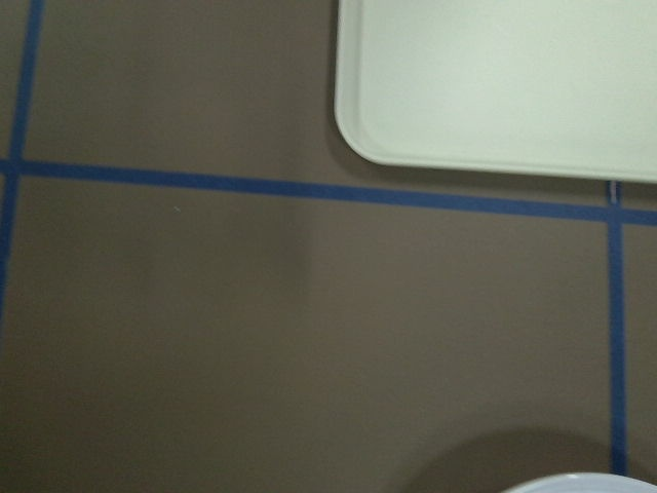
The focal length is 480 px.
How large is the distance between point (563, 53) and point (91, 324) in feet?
1.194

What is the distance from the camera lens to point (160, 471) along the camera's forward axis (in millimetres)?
292

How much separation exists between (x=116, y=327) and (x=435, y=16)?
30.0 cm

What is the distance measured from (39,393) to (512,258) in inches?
12.31

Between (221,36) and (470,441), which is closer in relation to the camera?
(470,441)

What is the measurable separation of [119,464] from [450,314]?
0.225m

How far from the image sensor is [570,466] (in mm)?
290

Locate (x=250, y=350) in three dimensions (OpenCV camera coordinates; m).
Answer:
(-0.049, 0.064, 0.302)

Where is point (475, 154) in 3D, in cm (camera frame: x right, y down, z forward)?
(9.7, -6.3, 31.6)

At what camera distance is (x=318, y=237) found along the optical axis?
31.2 centimetres

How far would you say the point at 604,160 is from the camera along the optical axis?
0.317m

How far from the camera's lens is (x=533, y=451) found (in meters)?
0.292

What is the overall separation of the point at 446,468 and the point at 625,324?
0.480 feet

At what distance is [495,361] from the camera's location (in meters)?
0.300

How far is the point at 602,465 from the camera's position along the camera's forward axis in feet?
0.952

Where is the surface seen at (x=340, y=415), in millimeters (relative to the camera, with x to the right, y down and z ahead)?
(7, 103, 296)

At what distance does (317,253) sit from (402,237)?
0.057 metres

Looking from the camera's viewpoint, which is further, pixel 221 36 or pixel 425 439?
pixel 221 36

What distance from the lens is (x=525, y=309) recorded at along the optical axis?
305mm

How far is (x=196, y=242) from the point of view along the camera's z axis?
31.3 cm

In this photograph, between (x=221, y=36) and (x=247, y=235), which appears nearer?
(x=247, y=235)
